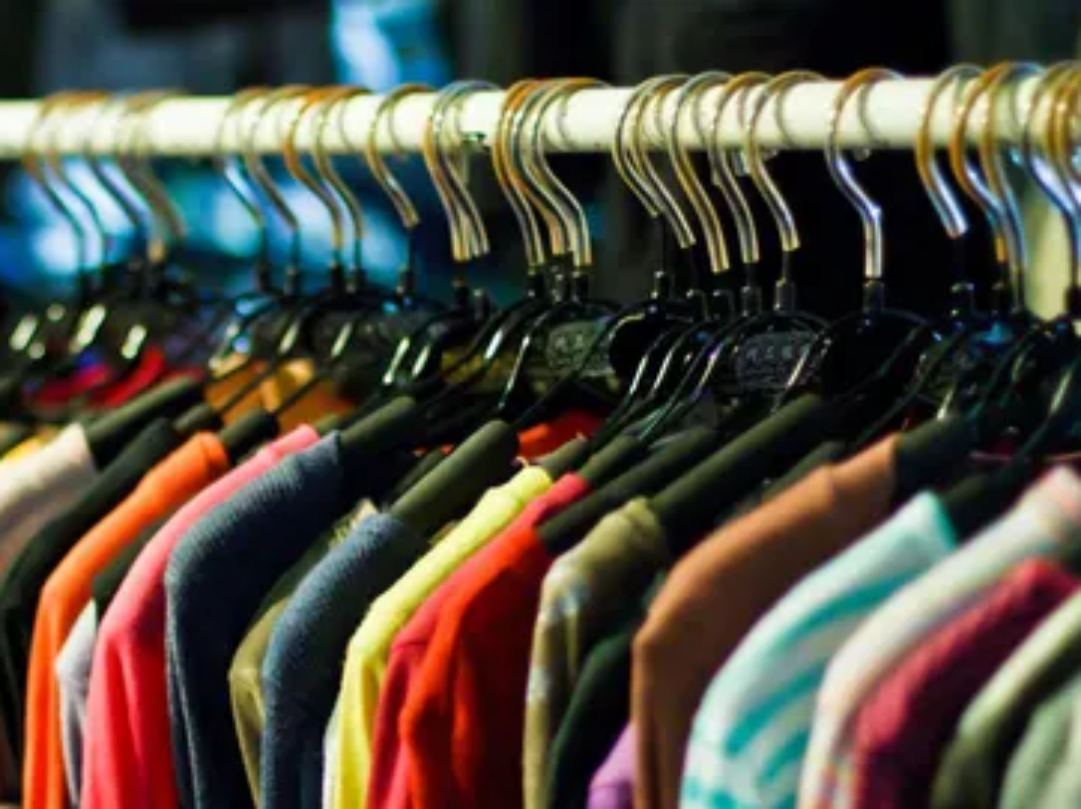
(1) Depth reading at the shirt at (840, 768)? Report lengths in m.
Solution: 1.73 m.
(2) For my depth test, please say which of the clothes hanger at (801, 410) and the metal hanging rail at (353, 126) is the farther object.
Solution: The metal hanging rail.
